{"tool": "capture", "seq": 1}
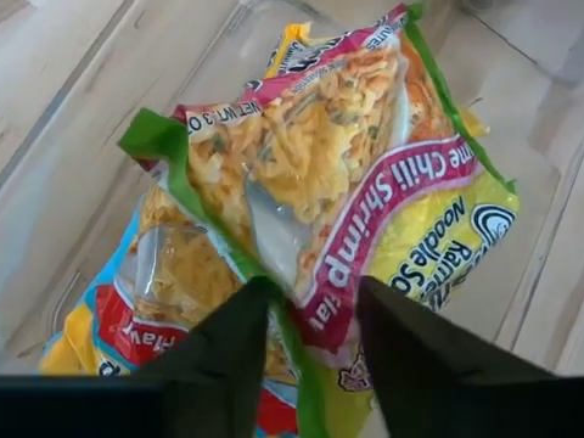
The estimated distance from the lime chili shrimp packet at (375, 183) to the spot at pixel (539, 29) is 24 centimetres.
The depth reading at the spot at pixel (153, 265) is 13 centimetres.
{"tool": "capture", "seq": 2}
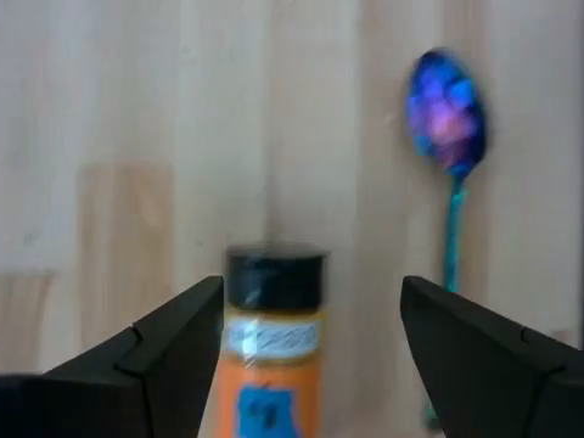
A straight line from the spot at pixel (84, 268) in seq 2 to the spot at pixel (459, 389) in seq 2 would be 16 centimetres long.
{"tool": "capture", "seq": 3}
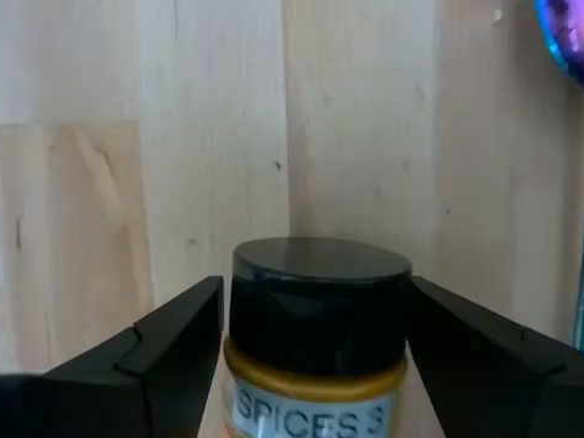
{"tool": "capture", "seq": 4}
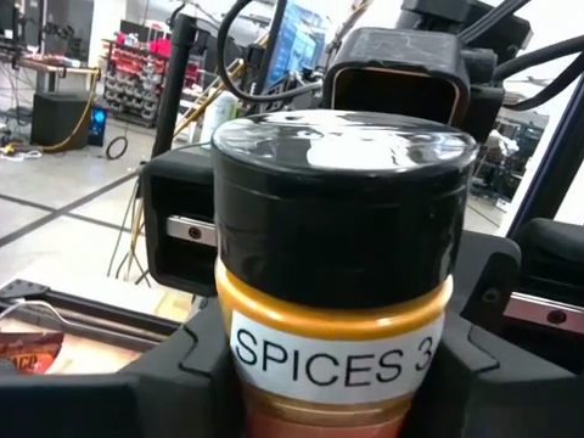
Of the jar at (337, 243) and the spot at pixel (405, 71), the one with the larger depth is the spot at pixel (405, 71).
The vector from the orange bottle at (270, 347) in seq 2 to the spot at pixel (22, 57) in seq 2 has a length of 17 centimetres.
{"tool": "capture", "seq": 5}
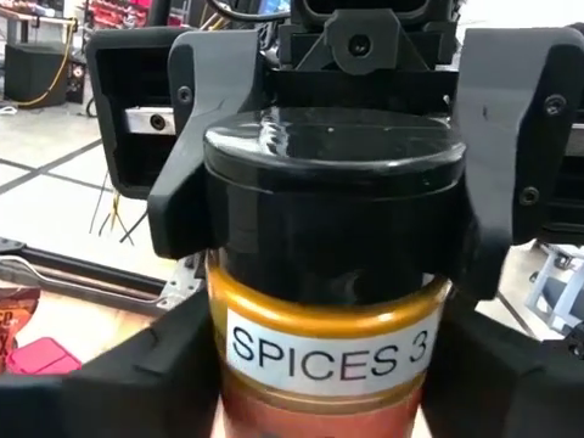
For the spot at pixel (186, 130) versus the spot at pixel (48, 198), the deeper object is the spot at pixel (48, 198).
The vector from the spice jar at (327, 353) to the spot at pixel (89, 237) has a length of 76 centimetres.
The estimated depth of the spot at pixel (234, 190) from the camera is 6 centimetres.
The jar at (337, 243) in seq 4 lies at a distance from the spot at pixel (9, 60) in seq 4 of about 488 centimetres.
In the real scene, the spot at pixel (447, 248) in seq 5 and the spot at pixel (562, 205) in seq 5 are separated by 8 centimetres, point to point.
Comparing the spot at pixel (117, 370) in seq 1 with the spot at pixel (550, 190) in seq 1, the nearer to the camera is the spot at pixel (117, 370) in seq 1.
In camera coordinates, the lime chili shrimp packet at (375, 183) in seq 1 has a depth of 12 centimetres.
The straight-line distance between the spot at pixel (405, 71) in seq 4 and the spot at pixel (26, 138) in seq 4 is 505 centimetres.
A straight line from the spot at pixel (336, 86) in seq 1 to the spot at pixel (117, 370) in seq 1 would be 12 centimetres long.
